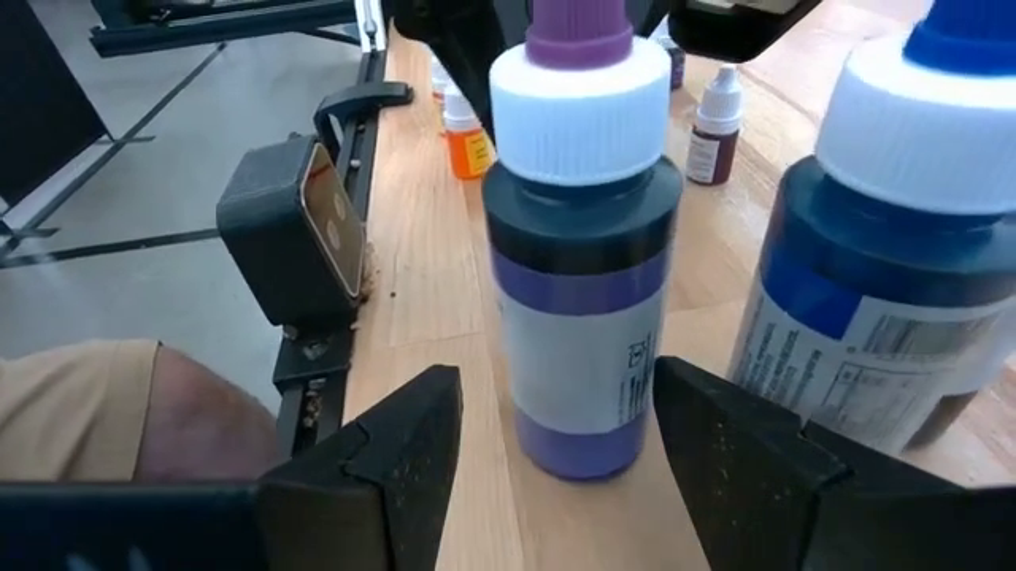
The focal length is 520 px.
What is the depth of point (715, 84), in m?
0.21
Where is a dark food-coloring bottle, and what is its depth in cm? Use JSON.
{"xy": [583, 181], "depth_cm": 8.0}
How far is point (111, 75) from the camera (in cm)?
322.0
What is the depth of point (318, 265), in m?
0.16
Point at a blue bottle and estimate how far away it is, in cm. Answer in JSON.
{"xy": [880, 302], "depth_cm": 7.2}
